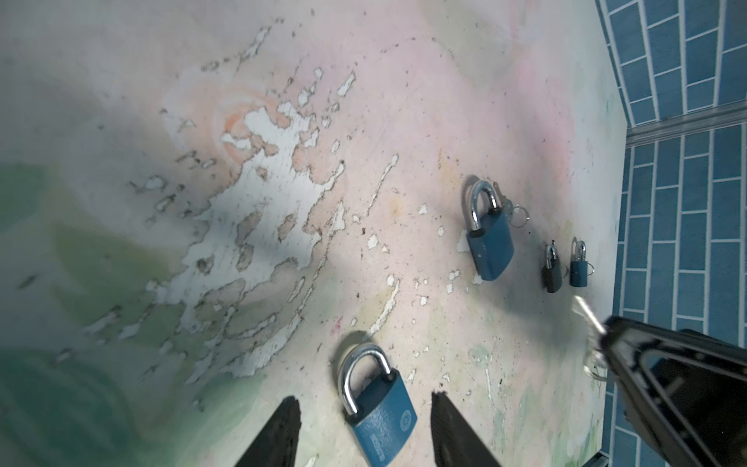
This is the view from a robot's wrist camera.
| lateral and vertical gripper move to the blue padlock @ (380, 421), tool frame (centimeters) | 1.0 right, 4.6 down |
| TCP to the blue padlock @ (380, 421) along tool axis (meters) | 0.025 |
